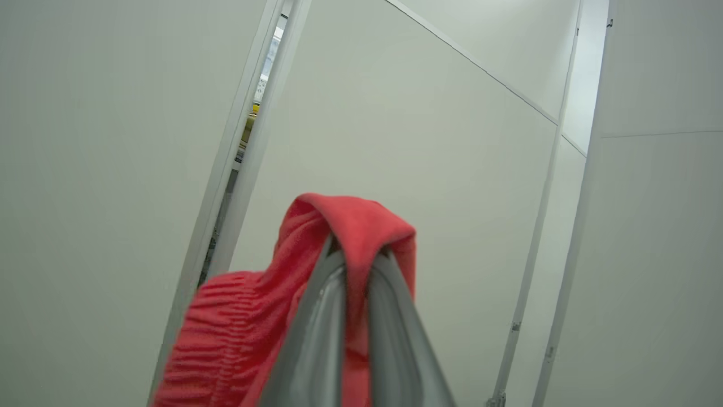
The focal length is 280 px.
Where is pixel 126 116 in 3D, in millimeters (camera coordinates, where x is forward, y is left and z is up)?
(430, 375, 138)

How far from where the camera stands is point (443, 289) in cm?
80.6

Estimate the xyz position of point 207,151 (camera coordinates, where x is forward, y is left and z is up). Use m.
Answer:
(0.494, 0.275, 0.091)

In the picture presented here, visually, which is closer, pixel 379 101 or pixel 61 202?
pixel 61 202

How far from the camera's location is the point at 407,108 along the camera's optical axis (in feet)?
2.199

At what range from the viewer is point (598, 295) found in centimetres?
79.0

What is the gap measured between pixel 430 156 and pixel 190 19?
0.581 m

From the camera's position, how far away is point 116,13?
40.6 centimetres

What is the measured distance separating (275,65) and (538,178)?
950 millimetres

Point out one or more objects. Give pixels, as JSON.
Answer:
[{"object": "red garment", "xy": [226, 339]}]

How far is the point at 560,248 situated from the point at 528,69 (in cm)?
65.0

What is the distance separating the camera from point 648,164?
0.740 meters

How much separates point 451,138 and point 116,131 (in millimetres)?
721

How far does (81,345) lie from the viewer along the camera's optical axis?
42.1 cm

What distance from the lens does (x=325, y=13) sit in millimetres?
548

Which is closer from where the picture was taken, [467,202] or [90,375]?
[90,375]

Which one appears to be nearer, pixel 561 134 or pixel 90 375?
pixel 90 375

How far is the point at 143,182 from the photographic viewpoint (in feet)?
1.481
